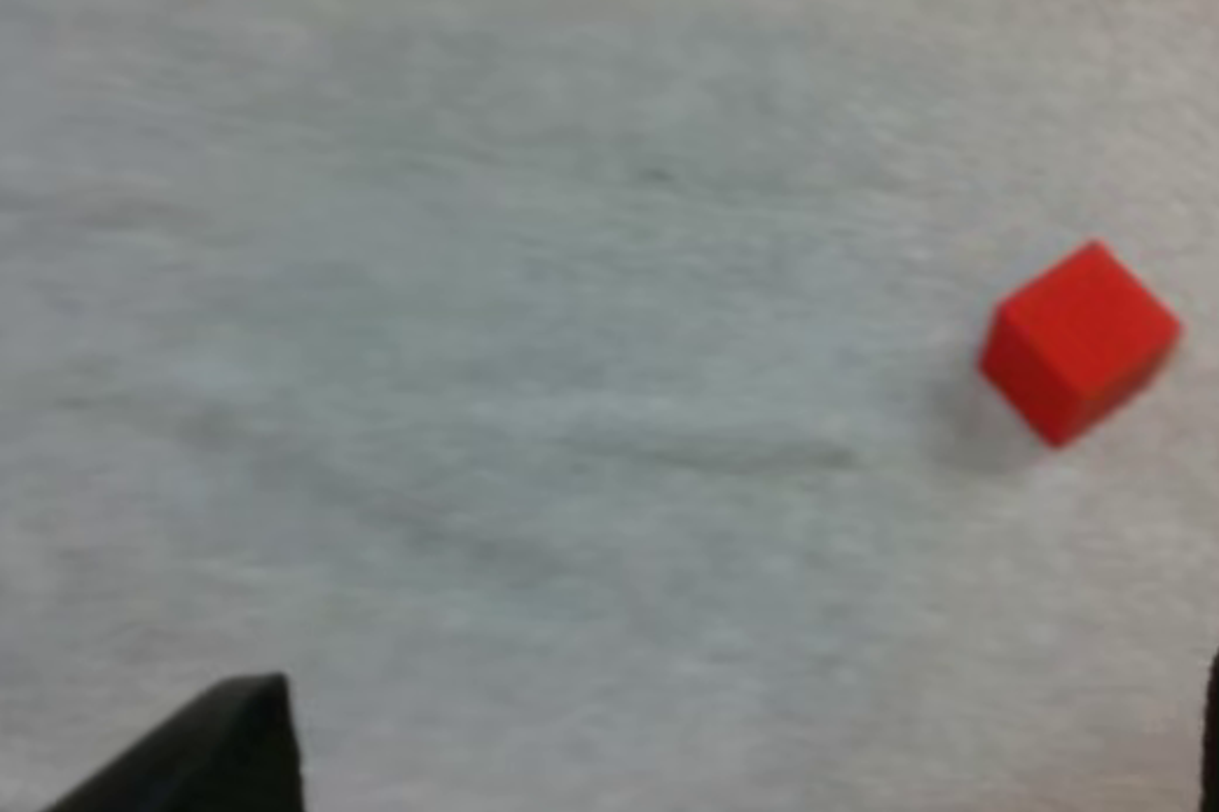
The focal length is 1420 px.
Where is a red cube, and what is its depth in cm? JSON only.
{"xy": [1079, 340], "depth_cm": 42.4}
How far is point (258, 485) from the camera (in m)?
0.455
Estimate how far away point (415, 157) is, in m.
0.509
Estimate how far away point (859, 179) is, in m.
0.497
